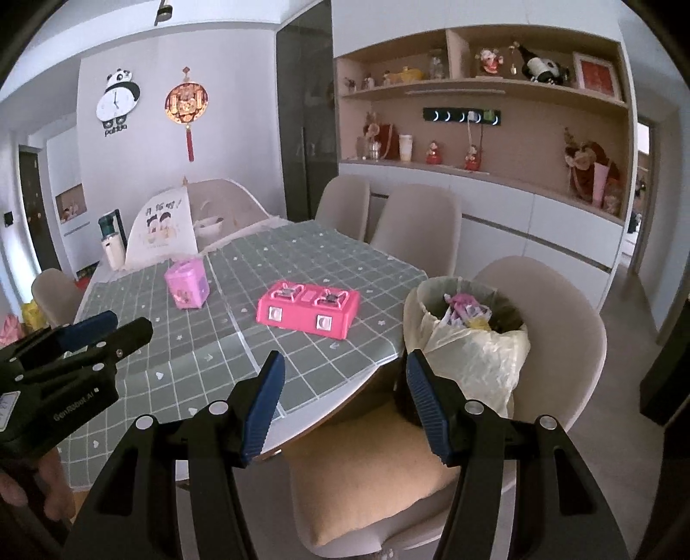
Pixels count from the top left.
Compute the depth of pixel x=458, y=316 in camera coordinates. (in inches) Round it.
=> 17 in
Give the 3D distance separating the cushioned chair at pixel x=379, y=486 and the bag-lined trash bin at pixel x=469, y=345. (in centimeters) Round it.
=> 31 cm
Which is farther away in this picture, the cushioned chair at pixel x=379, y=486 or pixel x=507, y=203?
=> Pixel x=507, y=203
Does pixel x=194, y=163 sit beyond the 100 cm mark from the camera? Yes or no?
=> Yes
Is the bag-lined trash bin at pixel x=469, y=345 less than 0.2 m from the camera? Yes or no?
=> No
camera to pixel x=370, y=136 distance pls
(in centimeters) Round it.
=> 160 cm
